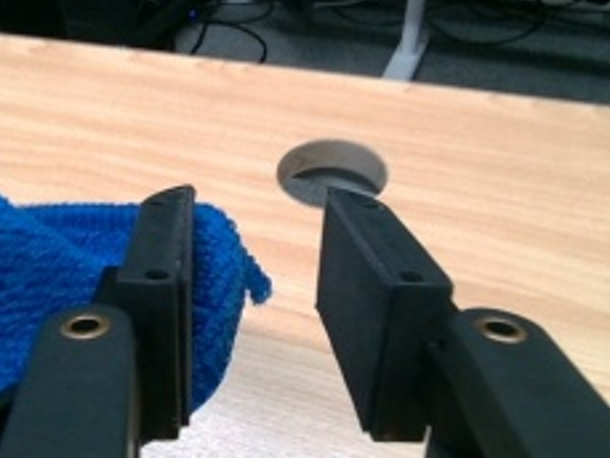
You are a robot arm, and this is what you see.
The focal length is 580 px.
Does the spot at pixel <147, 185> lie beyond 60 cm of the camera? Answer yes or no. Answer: No
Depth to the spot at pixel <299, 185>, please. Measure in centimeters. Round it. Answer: The depth is 27 cm.
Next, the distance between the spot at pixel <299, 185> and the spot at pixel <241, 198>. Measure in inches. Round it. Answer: Just about 1 in.
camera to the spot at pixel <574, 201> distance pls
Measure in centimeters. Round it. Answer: Looks like 26 cm.
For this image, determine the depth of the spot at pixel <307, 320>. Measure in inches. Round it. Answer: Approximately 8 in.
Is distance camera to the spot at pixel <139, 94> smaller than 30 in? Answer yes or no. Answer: Yes
